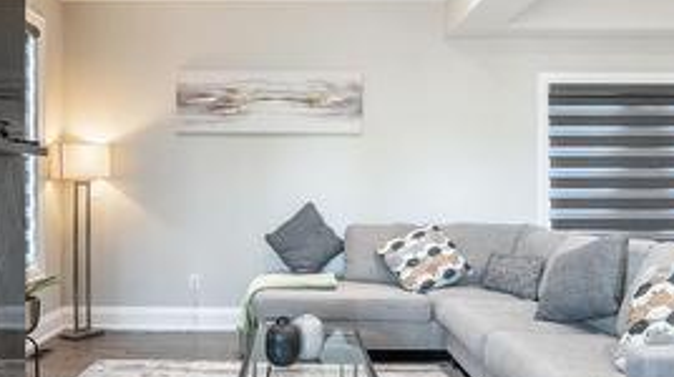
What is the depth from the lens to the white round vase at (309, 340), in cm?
294.1
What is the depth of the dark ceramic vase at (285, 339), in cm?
282.4
